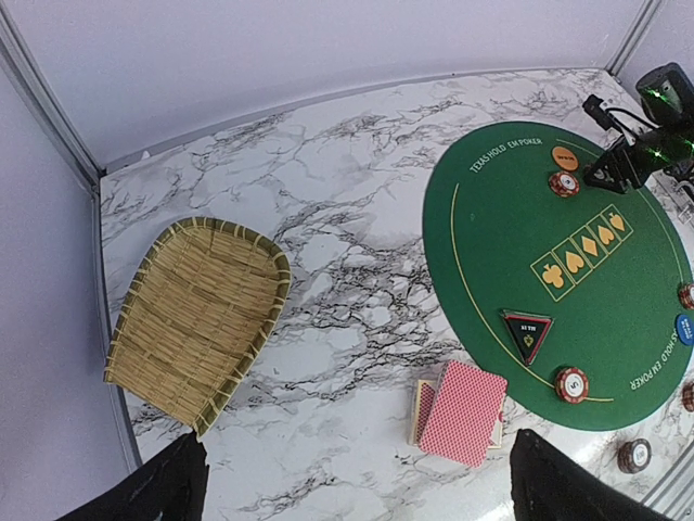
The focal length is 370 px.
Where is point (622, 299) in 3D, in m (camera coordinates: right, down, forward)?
(0.366, 0.042, 0.404)

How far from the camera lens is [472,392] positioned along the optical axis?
1.037 feet

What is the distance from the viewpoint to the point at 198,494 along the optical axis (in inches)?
3.35

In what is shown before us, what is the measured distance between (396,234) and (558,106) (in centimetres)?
45.9

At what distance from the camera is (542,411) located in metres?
0.341

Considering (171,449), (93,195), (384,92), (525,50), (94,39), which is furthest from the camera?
(525,50)

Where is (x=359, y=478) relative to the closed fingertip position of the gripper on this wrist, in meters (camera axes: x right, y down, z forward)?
(0.005, 0.147, 0.217)

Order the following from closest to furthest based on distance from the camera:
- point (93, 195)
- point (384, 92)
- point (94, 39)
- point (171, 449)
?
1. point (171, 449)
2. point (94, 39)
3. point (93, 195)
4. point (384, 92)

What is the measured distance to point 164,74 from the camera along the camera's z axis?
0.391m

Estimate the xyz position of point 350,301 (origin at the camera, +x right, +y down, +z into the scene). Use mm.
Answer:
(-3, 35, 388)

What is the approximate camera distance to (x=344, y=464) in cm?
31.5

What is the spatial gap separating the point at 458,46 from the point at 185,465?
2.220 ft

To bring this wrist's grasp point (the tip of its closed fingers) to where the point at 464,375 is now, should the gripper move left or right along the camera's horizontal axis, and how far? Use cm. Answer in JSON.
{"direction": "right", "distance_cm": 10.3}

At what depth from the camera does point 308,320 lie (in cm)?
37.6

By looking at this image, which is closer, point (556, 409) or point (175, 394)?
point (175, 394)

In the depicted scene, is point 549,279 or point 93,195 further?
point 93,195

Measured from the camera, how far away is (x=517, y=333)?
375 millimetres

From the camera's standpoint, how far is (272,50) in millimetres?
435

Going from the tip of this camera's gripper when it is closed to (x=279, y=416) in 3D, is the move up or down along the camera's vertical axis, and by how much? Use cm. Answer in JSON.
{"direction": "down", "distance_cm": 9.1}

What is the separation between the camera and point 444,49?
54.2 cm

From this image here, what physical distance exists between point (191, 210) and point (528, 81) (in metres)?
0.647

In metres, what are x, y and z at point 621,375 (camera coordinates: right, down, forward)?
(0.334, 0.133, 0.358)

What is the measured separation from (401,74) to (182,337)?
1.718 feet

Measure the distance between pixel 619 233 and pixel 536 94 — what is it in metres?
0.312

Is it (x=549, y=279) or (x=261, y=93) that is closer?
(x=549, y=279)

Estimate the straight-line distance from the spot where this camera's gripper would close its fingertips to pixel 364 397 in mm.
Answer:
263

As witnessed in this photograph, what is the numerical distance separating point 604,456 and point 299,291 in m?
0.406
